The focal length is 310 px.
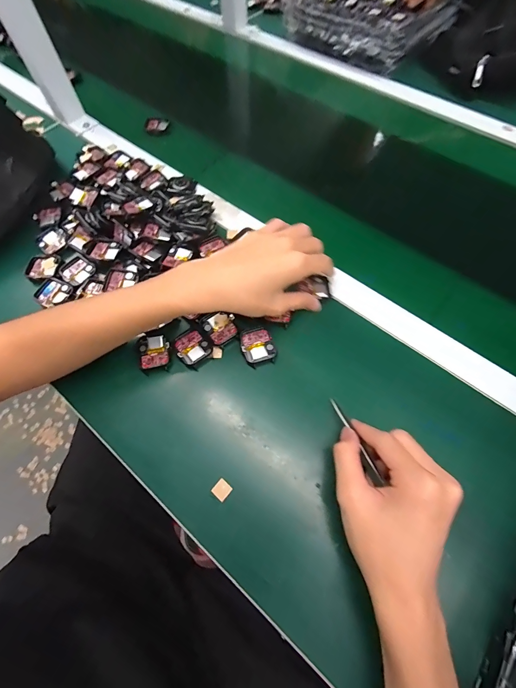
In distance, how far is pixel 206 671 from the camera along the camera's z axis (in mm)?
381

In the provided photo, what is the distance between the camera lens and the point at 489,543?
0.297 metres

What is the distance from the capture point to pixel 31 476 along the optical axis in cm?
100.9

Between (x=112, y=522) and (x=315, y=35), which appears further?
(x=315, y=35)

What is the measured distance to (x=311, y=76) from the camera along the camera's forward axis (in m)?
0.711

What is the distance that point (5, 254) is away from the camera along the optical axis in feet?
1.476

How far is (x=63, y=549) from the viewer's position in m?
0.409

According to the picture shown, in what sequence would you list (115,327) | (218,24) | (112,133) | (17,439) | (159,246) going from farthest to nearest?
(17,439) > (218,24) > (112,133) > (159,246) > (115,327)

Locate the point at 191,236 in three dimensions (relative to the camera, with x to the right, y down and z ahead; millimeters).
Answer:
(-88, -142, 407)

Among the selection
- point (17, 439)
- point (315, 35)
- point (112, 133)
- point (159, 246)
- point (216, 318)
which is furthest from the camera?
point (17, 439)

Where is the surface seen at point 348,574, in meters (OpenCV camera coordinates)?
(0.078, 0.199, 0.266)

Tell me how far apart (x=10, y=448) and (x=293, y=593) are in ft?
3.852

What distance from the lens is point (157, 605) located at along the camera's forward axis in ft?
1.370

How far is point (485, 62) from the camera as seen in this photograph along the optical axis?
0.534m

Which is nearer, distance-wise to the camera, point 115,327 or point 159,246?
point 115,327

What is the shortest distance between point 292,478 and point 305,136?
84.0 cm

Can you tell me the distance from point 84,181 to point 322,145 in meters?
0.599

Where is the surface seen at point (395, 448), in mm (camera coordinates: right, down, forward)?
(112, 84, 249)

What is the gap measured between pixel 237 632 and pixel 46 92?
0.869 m

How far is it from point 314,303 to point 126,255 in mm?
252

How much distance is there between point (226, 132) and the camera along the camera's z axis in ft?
2.900

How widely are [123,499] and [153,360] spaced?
0.241 meters

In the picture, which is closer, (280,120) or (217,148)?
(217,148)
